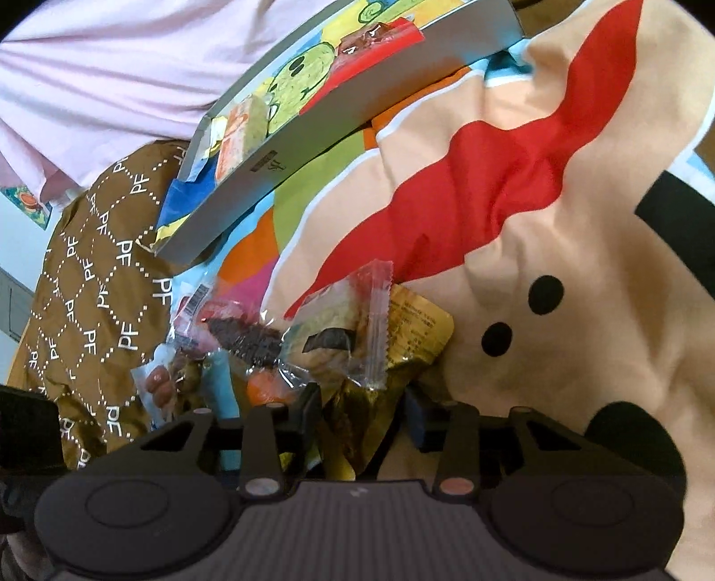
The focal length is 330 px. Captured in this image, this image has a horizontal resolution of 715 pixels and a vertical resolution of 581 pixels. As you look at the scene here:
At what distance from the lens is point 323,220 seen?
19.4cm

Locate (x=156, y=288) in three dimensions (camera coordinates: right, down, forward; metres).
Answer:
(-0.234, -0.026, 0.330)

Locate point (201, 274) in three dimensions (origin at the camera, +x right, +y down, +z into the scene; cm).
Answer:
(-17.1, -4.0, 32.7)

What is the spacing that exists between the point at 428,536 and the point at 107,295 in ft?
1.420

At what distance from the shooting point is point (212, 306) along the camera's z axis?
23.4cm

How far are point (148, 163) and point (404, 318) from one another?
42.7 cm

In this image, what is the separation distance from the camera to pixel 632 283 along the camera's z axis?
0.076 metres

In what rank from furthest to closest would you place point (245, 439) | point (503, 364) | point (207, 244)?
point (207, 244), point (503, 364), point (245, 439)

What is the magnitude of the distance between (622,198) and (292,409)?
0.128m

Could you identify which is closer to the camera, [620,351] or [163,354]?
[620,351]

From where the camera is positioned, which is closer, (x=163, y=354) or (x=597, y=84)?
(x=597, y=84)

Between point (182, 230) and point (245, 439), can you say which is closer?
point (245, 439)

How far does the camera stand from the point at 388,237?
172 millimetres

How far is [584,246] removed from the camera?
0.098 m

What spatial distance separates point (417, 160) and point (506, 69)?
83mm

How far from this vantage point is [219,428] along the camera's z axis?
8.2cm

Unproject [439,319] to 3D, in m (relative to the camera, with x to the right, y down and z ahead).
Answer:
(0.034, 0.004, 0.137)

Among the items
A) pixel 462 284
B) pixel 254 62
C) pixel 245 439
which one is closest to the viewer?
pixel 245 439

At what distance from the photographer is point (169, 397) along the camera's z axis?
0.241 meters

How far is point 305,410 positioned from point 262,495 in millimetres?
50

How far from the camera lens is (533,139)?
5.02 inches

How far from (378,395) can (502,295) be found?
0.064 metres

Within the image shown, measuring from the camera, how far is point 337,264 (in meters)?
0.190
